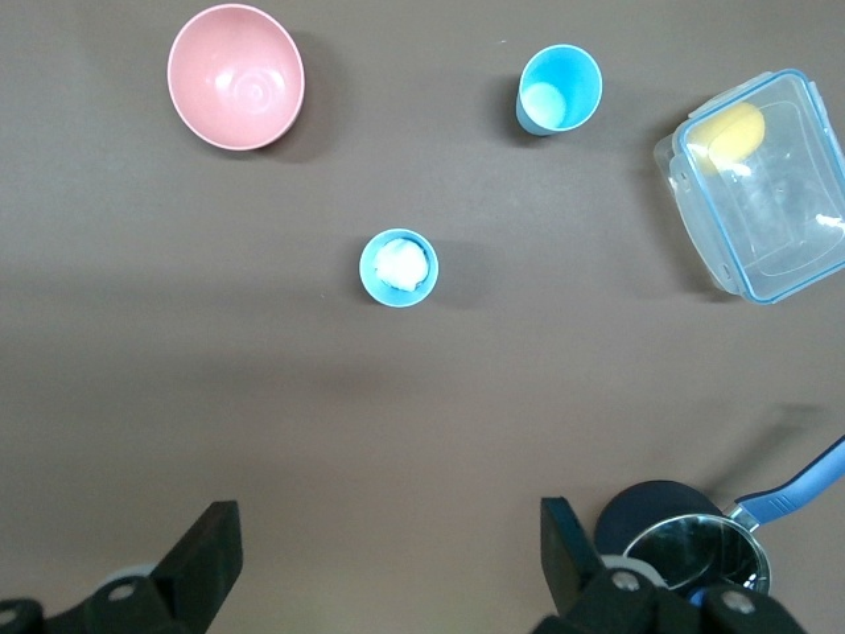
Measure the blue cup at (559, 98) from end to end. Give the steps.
Actual size: about 8.7 cm
Endpoints: (559, 45), (559, 131)
Size in pixels = 131 - 45 = 86 px
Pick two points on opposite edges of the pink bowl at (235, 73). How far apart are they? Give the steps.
Actual size: about 13.2 cm
Endpoints: (168, 77), (304, 77)
Size in pixels = 304 - 168 = 136 px
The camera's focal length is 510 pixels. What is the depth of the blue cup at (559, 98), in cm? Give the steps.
Depth = focal length * actual size / size in pixels = 510 * 8.7 / 86 = 51.6 cm
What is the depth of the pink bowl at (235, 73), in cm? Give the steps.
Depth = focal length * actual size / size in pixels = 510 * 13.2 / 136 = 49.5 cm
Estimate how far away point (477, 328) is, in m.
0.587
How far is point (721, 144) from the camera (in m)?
0.493
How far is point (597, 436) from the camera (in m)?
0.608
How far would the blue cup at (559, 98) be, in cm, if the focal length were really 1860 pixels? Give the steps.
Depth = focal length * actual size / size in pixels = 1860 * 8.7 / 86 = 188.2 cm
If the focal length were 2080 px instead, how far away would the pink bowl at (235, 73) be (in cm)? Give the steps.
Depth = focal length * actual size / size in pixels = 2080 * 13.2 / 136 = 201.9 cm
